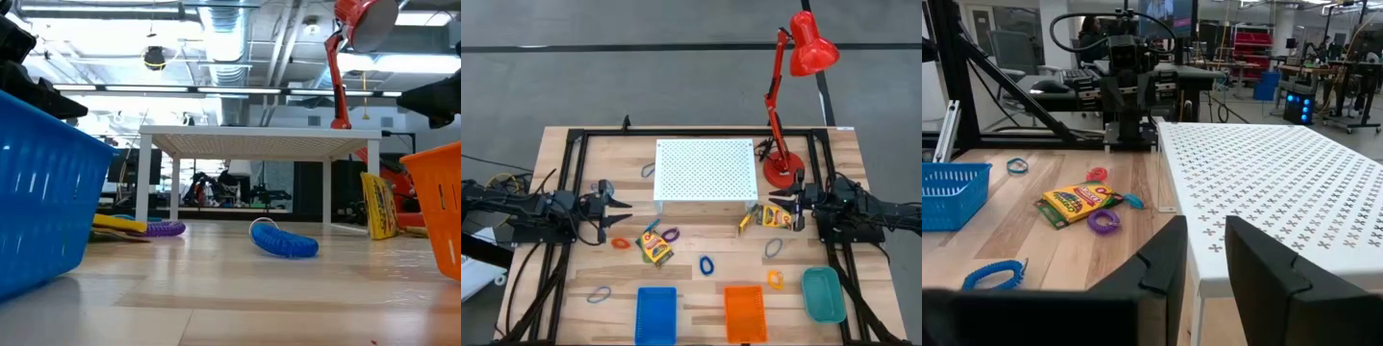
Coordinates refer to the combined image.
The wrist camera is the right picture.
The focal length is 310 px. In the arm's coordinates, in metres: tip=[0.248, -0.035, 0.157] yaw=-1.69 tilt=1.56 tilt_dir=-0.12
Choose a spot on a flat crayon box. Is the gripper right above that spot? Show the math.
Flat crayon box: pixel (1076, 203)
Spot straight below the gripper: (1197, 327)
Gap right in the image ≈ -0.152 m
Gap up in the image ≈ 0.316 m
Image right, in the arm's axes = (cos(yaw), sin(yaw)) = (cos(-1.69), sin(-1.69)) = (-0.119, -0.993)
Image up, in the arm's axes = (-sin(yaw), cos(yaw)) = (0.993, -0.119)
Move = gap right × image right + gap up × image up = -0.152 × (-0.119, -0.993) + 0.316 × (0.993, -0.119) = (0.332, 0.113) m
Target = tip + move = (0.248, -0.035) + (0.332, 0.113) = (0.580, 0.078) m
Distance to move = √(0.332² + 0.113²) = 0.351 m
Lined up (within 0.02 m)? 0.351 ≥ 0.02, so no
